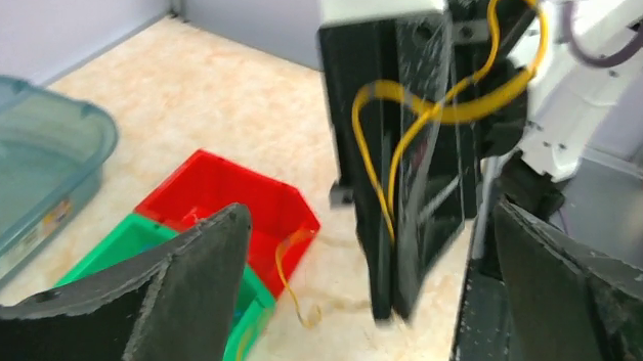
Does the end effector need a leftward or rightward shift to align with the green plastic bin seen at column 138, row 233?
left
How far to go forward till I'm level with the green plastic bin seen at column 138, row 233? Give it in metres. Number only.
0.158
